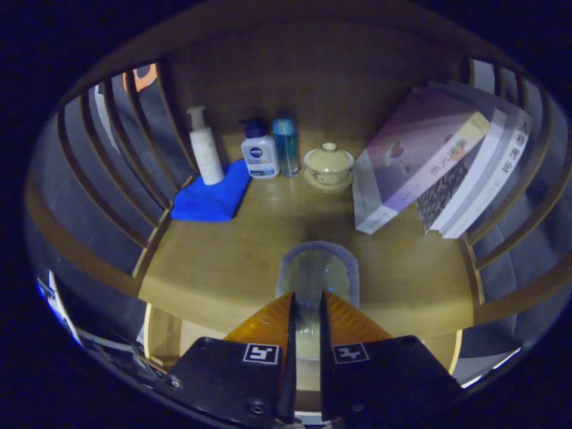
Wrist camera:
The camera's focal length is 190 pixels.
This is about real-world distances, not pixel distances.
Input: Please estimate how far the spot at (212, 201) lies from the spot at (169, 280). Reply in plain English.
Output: roughly 16.6 centimetres
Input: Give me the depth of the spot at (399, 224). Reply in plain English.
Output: Roughly 25.6 centimetres from the viewpoint.
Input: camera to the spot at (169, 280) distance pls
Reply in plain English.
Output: Around 23.6 centimetres.
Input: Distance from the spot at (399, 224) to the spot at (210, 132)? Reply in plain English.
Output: approx 36.4 centimetres
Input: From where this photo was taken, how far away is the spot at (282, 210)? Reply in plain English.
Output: Depth: 30.5 centimetres.
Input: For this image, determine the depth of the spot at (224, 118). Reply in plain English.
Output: Close to 29.4 centimetres.
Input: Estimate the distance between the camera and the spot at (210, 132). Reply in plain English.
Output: The depth is 29.5 centimetres.
